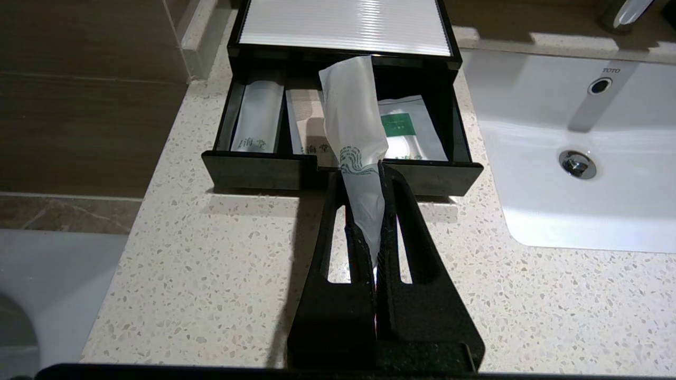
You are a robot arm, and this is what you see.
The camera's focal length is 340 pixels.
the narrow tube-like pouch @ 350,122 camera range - 12.3 cm
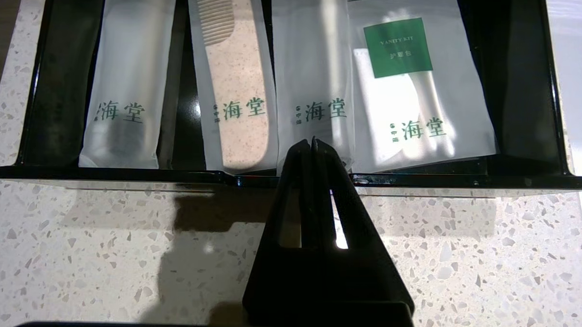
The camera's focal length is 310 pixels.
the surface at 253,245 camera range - 15.8 cm
